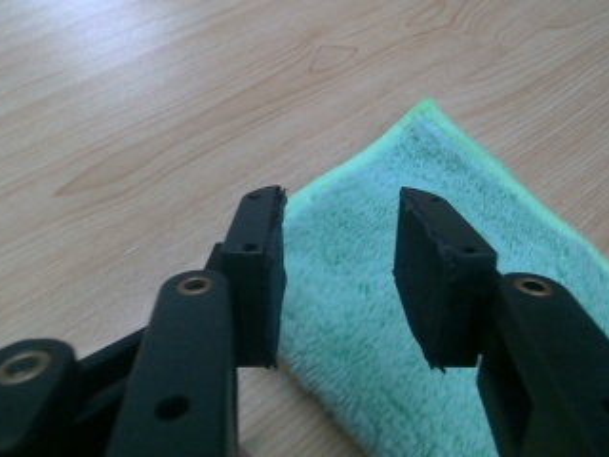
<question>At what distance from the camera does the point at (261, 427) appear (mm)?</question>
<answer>132 mm</answer>
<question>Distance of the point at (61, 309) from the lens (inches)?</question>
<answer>5.6 in</answer>
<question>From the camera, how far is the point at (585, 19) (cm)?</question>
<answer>25.0 cm</answer>
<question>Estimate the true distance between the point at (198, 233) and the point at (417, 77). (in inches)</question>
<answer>5.4 in</answer>
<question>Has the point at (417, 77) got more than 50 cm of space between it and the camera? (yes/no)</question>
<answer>no</answer>
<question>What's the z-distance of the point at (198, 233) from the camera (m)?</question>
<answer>0.159 m</answer>
